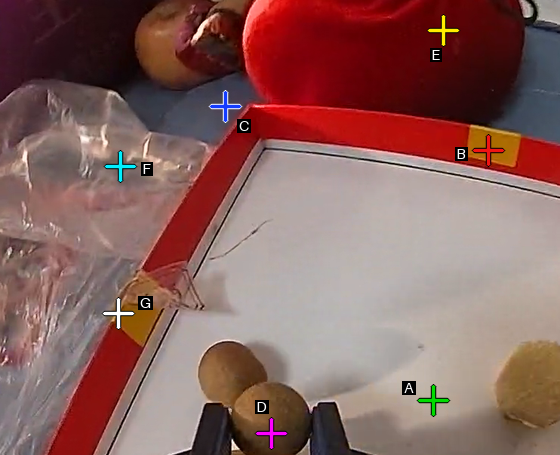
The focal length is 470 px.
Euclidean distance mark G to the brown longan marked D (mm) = 84
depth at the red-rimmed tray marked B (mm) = 205
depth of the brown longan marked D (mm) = 105
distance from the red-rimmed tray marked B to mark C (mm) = 182
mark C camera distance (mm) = 317
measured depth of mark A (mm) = 149
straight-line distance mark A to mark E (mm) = 172
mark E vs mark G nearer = mark G
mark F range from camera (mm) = 227
